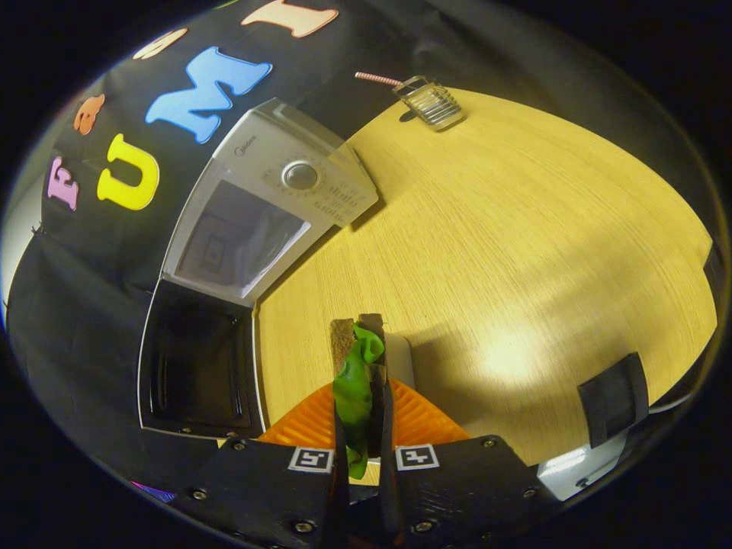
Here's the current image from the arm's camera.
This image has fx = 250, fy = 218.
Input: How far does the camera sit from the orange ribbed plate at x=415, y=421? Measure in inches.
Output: 3.4 in
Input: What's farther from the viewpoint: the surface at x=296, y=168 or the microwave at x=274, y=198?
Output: the microwave at x=274, y=198
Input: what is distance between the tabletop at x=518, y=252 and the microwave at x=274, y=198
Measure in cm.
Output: 30.6 cm
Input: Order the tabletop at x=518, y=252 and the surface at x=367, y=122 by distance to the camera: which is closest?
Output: the tabletop at x=518, y=252
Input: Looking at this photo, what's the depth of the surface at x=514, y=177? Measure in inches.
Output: 8.8 in
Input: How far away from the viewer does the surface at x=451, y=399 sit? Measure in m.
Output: 0.167 m
